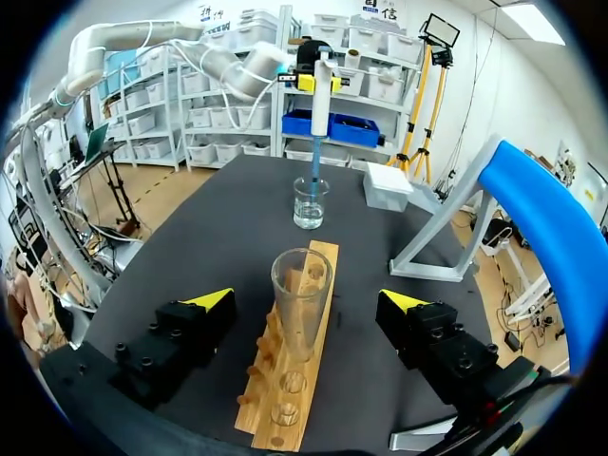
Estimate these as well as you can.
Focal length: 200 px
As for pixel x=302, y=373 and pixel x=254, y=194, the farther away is pixel x=254, y=194.
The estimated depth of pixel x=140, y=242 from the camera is 81.7 cm.
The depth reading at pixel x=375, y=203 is 46.2 cm.
